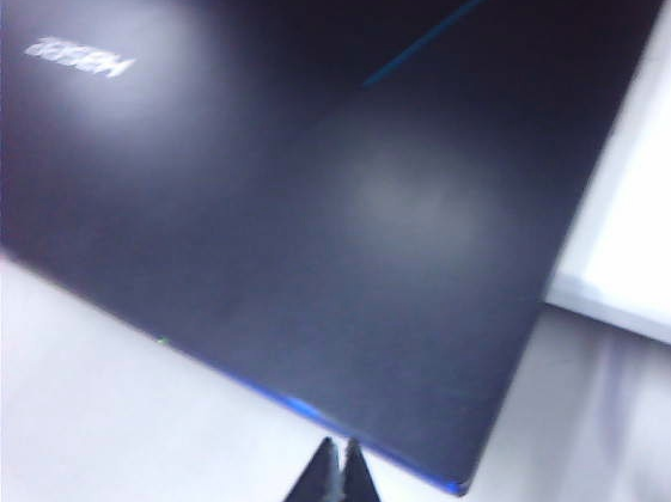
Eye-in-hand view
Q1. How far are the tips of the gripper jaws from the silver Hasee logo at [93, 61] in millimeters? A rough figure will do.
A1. 170mm

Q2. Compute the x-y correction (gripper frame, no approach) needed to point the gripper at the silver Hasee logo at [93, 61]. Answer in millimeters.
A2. 99mm to the left, then 32mm up

